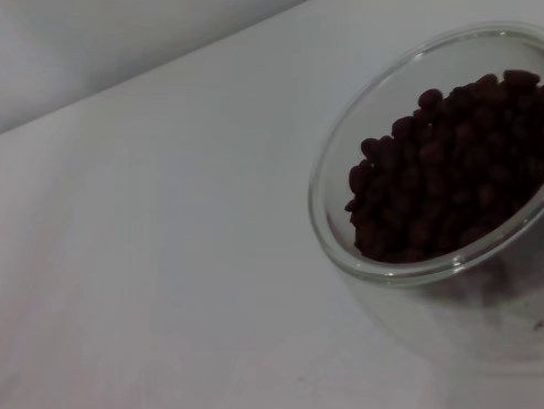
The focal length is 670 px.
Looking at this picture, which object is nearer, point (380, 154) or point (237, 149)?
point (380, 154)

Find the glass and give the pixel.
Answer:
[342,231]

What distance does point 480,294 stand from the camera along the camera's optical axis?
183 millimetres

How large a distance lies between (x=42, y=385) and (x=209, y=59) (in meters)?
0.250

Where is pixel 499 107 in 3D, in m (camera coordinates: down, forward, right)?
(-0.029, 0.206, 0.069)

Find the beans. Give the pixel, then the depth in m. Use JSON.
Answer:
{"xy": [456, 168], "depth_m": 0.208}

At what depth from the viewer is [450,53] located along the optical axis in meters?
0.212

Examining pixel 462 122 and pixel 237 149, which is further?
pixel 237 149

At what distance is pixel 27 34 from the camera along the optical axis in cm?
57.5

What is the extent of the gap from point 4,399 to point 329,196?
31.4 centimetres

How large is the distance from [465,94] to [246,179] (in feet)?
0.608

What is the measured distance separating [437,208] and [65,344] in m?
0.293

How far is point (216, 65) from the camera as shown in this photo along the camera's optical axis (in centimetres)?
47.8

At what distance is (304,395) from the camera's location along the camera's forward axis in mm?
276

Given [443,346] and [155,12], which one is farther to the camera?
[155,12]

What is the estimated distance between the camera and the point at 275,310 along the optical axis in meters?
0.313

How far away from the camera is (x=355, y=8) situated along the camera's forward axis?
40.1cm

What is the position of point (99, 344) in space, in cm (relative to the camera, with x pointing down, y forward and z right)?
(8.2, 39.3, -10.1)

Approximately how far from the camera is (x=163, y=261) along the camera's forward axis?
0.394 metres
